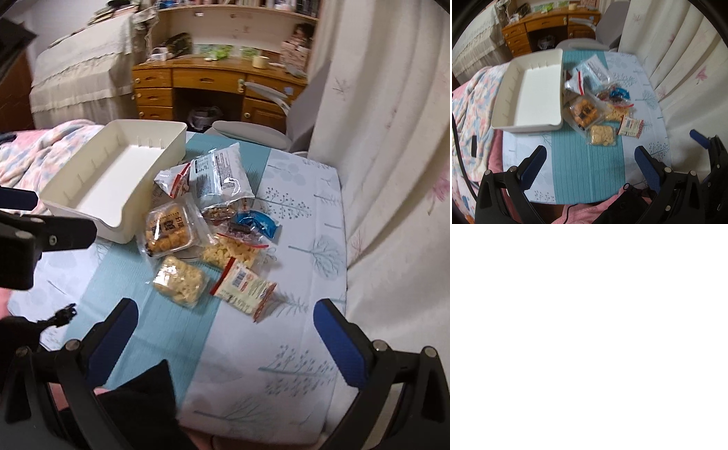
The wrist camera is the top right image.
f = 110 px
The photo places the white tray seen at (528, 96) at a depth of 15.7 in.
From the spot at (605, 55) to the spot at (667, 134) it is 20.7 in.
The Euclidean distance from the spot at (508, 84) to the white tray seen at (528, 96) measures 4.7 in.
Along the optical axis, the spot at (587, 30) is offset behind the spot at (615, 94) by 21.9 in.
The direct distance between the spot at (650, 100) and the spot at (587, 30) works out to 44.8 in.
Of the spot at (673, 95) and the spot at (667, 134), the one sitting further away is the spot at (667, 134).
The distance from the camera to the spot at (605, 55) exceeds that to the spot at (650, 100) by 3.5 in.
Along the camera's viewing axis, the spot at (508, 84) is 14.0 in out.
